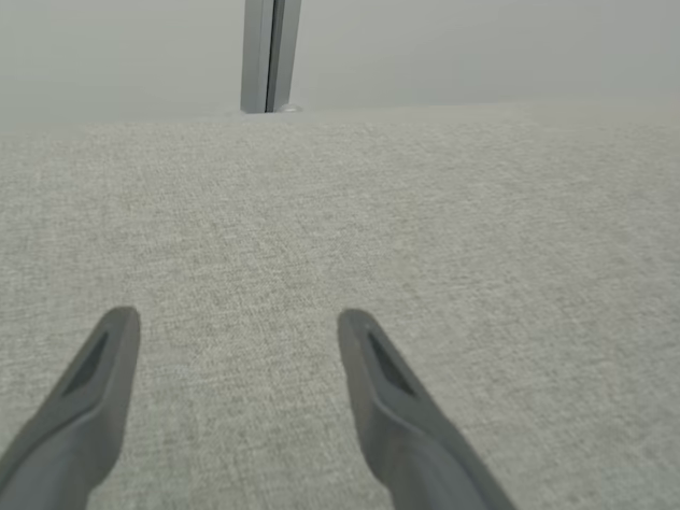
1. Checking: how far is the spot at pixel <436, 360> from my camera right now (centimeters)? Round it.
around 15cm
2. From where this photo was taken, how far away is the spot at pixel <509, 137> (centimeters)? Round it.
around 30cm
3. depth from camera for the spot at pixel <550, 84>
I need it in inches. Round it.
around 30in
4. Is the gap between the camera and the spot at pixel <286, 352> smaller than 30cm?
yes
